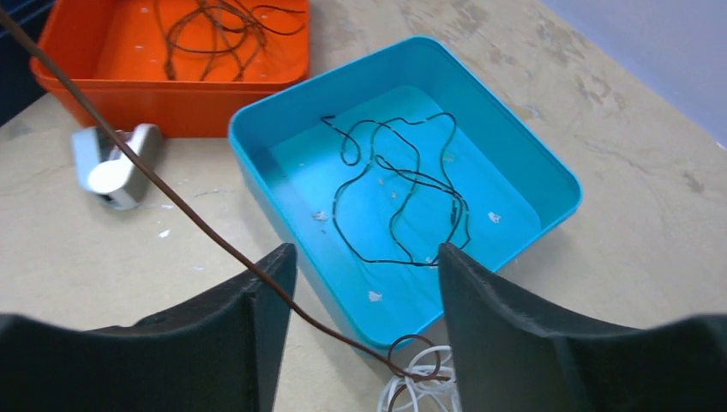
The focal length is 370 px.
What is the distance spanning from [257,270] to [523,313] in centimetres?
7.3

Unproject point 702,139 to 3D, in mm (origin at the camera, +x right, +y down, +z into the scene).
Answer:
(332, -73, 368)

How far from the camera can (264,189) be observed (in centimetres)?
22.8

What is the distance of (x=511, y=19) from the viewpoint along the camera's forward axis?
41.7 centimetres

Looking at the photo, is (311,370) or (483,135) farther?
(483,135)

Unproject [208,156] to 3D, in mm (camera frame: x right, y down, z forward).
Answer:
(-130, -44, 297)

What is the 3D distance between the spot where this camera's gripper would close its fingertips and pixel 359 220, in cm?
13.6

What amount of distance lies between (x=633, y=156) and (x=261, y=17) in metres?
0.386

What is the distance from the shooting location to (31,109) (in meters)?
0.298

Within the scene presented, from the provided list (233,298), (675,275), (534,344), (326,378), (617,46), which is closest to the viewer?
(534,344)

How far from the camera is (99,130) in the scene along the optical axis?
10.87 inches

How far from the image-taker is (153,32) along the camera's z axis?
34.6 centimetres

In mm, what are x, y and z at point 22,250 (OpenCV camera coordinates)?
(-236, 26, 250)

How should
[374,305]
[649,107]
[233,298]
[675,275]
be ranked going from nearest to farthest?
1. [233,298]
2. [374,305]
3. [675,275]
4. [649,107]

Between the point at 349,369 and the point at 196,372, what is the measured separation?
0.194m

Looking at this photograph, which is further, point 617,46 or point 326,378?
point 617,46

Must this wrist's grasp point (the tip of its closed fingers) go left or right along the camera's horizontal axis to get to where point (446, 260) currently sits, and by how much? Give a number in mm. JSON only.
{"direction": "right", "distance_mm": 28}

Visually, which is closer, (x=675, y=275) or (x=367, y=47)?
(x=675, y=275)

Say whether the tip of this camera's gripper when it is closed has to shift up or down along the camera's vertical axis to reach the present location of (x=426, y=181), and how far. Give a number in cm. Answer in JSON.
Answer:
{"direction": "up", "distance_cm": 4.0}

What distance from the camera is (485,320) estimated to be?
0.285ft

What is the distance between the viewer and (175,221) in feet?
0.888

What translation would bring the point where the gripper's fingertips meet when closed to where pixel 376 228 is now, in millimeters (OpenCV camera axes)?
(6, -3, 134)

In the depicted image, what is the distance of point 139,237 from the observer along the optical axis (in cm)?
26.3

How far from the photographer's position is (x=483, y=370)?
3.51 inches

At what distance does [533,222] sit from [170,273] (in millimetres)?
276

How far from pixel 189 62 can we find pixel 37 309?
0.226m

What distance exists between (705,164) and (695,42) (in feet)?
0.385
